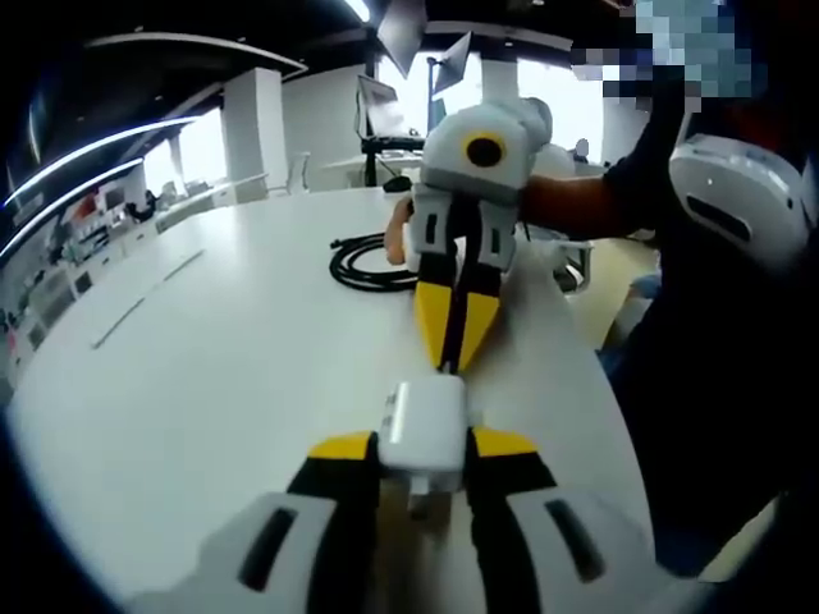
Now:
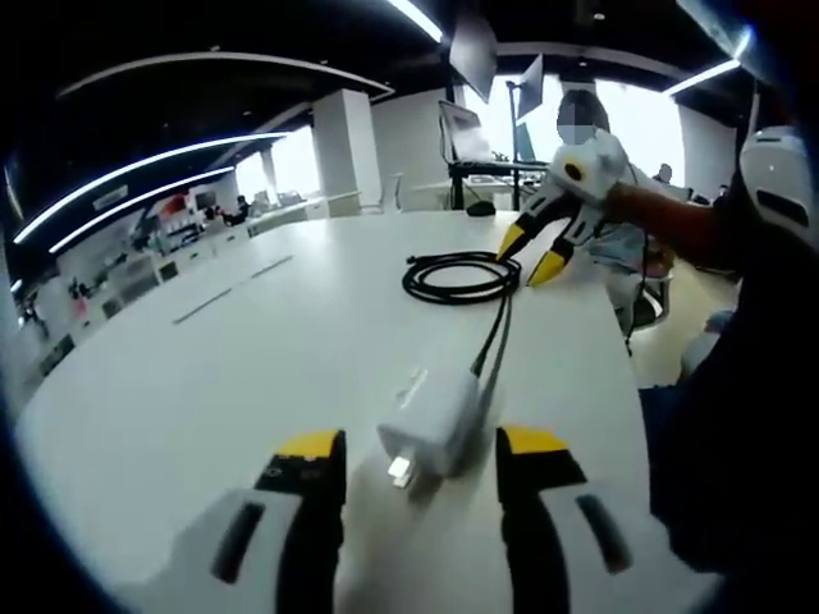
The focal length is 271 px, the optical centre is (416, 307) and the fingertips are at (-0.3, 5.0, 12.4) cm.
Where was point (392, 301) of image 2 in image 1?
[321, 291]
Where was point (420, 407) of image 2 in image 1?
[415, 435]
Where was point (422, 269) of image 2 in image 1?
[349, 253]
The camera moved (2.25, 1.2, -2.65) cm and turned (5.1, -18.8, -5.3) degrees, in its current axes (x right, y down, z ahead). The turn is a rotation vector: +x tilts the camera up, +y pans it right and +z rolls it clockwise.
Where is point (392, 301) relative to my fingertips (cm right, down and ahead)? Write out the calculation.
In image 1: (321, 291)
Lens distortion: too large to triangulate
Estimated depth ≈ 29.6 cm
Right of the camera = (x - centre x) · depth / focal length = (392 - 416) · 29.6 / 271 = -2.6 cm
Down from the camera = (y - centre y) · depth / focal length = (301 - 307) · 29.6 / 271 = -0.7 cm
Offset = (right, down, depth) - fingertips = (-2.6, -0.7, 29.6) - (-0.3, 5.0, 12.4) = (-2.3, -5.7, 17.2) cm
Between the fingers? no
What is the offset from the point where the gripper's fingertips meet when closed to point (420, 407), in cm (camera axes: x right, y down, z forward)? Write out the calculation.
In image 1: (415, 435)
Lens distortion: small
With the camera's turn undone = (415, 435) rotated by (-5.1, 18.8, 5.3) degrees = (495, 477)
Shift in x = 495 - 420 = 75 px
Pixels from centre = 495 - 416 = 79 px
Depth = (focal length · move right - pixels from centre · move ahead) / shift = (271 · 2.25 - 79 · (-2.65)) / 75 = (609.75 - (-209.35)) / 75 = 819.1 / 75 = 10.9 cm
Right of the camera ≈ 0.2 cm
Down from the camera ≈ 4.2 cm
Offset = (right, down, depth) - fingertips = (0.2, 4.2, 10.9) - (-0.3, 5.0, 12.4) = (0.5, -0.8, -1.5) cm
Between the fingers? yes
